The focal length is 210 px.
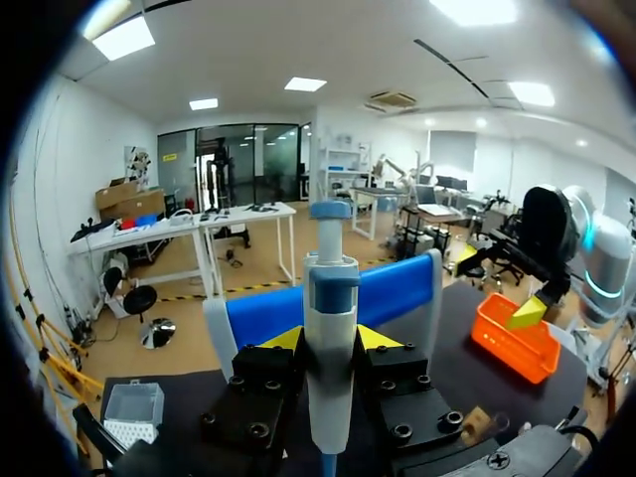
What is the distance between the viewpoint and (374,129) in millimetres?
4684

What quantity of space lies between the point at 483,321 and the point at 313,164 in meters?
4.908

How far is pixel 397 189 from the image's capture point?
346.5 cm

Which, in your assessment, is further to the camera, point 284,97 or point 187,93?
point 284,97

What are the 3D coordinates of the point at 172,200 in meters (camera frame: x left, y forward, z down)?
(3.133, 3.320, -0.973)

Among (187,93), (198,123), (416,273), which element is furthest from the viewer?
(198,123)

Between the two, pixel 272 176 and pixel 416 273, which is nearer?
pixel 416 273

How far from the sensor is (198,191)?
4677 millimetres

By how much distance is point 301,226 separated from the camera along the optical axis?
3.859 meters

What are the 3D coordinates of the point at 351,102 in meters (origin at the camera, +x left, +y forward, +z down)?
(-0.512, 3.825, -3.212)

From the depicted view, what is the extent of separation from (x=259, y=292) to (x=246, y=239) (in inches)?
46.90

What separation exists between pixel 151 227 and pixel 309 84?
3.213 metres

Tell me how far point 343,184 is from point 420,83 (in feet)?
9.294

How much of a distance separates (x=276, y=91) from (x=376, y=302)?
4319 mm

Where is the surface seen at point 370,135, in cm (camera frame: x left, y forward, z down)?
(-106.2, 470.8, -284.9)

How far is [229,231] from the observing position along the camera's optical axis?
2892 millimetres

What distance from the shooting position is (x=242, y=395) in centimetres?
6.2

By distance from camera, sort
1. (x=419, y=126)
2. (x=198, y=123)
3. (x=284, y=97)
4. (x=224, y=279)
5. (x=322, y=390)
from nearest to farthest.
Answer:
(x=322, y=390) < (x=224, y=279) < (x=284, y=97) < (x=198, y=123) < (x=419, y=126)

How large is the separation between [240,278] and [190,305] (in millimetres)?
640

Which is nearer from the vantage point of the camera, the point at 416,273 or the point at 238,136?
the point at 416,273

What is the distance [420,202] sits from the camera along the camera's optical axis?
2093 millimetres

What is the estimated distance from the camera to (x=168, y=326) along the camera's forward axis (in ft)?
4.183

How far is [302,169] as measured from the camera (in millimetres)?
5729
